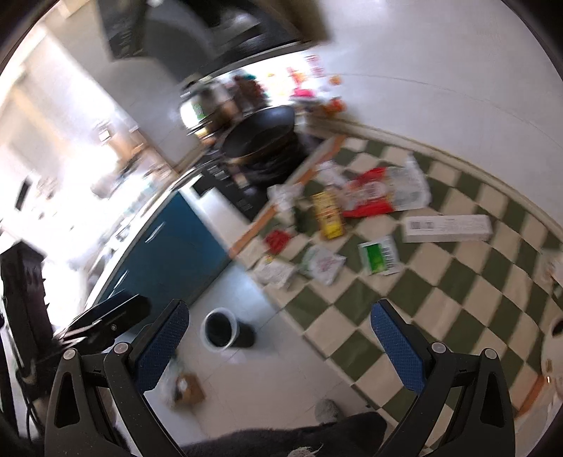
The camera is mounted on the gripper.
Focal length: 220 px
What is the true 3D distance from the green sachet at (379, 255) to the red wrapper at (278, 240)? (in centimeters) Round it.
24 centimeters
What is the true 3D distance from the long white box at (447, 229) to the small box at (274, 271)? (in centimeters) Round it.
37 centimeters
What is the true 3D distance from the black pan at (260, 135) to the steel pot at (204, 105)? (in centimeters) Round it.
30 centimeters
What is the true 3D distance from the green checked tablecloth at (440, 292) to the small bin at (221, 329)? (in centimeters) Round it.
123 centimeters
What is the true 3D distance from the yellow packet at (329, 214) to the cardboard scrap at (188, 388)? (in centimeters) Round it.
147 centimeters
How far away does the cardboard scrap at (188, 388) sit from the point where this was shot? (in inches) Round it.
44 inches
